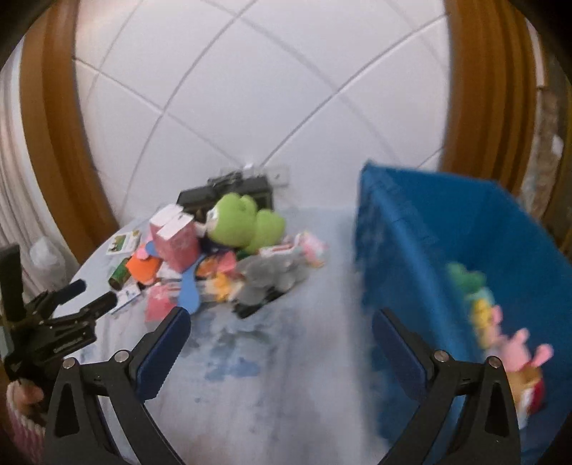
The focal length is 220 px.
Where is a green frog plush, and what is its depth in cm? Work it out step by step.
Position in the image: (235, 221)
Endpoints: (208, 211), (283, 235)
Apparent span = √((283 - 208)² + (235 - 211)²) = 79 px
True span ≈ 20.3 cm
Distance = focal length × true span / apparent span = 220 × 20.3 / 79 = 56.5 cm
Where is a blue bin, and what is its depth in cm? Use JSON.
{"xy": [447, 226], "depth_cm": 46.8}
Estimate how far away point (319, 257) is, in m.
0.580
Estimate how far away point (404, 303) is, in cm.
22.3
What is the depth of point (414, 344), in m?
0.071
